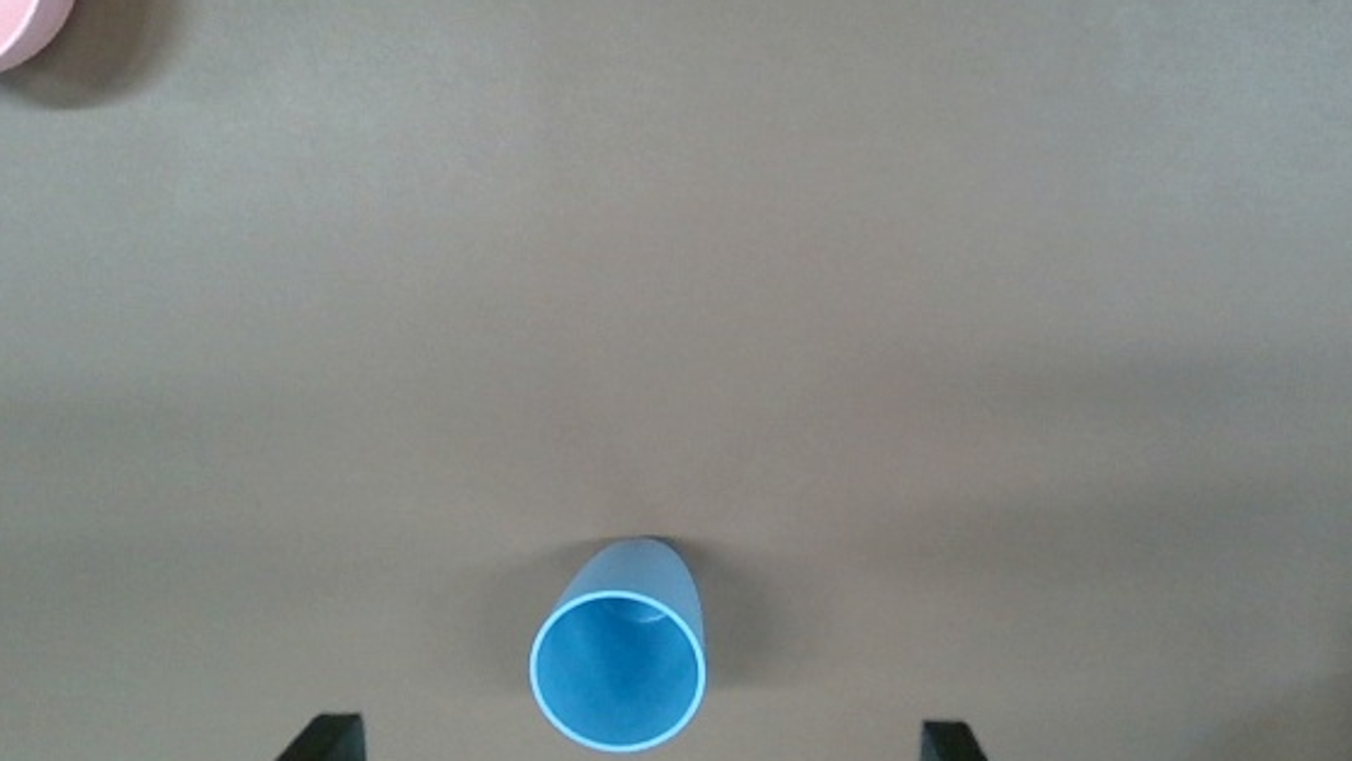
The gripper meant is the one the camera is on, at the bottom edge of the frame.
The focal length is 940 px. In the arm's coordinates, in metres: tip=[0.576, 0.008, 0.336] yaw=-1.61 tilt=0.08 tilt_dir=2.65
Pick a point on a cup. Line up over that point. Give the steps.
Cup: pixel (618, 657)
Spot straight below the gripper: (708, 393)
Error right in the image ≈ -0.048 m
Error up in the image ≈ -0.132 m
Image right, in the arm's axes = (cos(yaw), sin(yaw)) = (cos(-1.61), sin(-1.61)) = (-0.039, -0.999)
Image up, in the arm's axes = (-sin(yaw), cos(yaw)) = (0.999, -0.039)
Move = error right × image right + error up × image up = -0.048 × (-0.039, -0.999) + (-0.132) × (0.999, -0.039) = (-0.130, 0.053) m
Goal = tip + move = (0.576, 0.008) + (-0.130, 0.053) = (0.446, 0.061) m
Length of the move = √((-0.130)² + 0.053²) = 0.140 m
Lined up to begin with (within 0.02 m)? 0.140 ≥ 0.02, so no
